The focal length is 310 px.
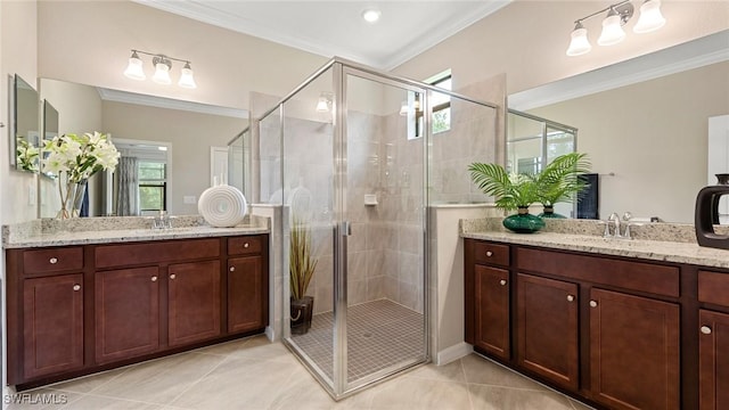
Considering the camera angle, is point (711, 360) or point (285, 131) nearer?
point (711, 360)

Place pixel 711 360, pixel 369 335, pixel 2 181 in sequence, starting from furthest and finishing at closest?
pixel 369 335, pixel 2 181, pixel 711 360

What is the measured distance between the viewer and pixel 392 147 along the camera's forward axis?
2816mm

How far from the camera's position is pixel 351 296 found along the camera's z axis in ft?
7.86

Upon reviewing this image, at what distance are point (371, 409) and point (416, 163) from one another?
1.70m

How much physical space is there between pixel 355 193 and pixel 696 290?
6.21 feet

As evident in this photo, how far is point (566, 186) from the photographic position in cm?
221

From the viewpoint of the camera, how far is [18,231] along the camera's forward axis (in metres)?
1.82

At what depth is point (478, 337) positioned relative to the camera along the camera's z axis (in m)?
2.18

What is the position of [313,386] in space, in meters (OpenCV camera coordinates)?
(-0.31, 1.10, 1.89)

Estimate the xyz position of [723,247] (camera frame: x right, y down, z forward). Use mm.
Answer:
(1694, 201, 1470)

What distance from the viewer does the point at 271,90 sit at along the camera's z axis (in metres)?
3.06

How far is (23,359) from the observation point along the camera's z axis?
1742mm

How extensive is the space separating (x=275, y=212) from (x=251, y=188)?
509mm

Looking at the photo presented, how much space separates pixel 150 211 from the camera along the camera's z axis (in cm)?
252

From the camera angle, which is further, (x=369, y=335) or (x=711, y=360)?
(x=369, y=335)

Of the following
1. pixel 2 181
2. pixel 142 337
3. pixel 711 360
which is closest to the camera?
pixel 711 360

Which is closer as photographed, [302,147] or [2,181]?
[2,181]

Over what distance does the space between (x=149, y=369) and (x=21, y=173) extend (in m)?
1.46

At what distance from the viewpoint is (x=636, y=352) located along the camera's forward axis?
1.47m

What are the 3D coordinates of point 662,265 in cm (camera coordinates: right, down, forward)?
(132, 27, 138)

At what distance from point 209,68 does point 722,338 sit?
3.62m

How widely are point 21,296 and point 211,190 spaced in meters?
1.24
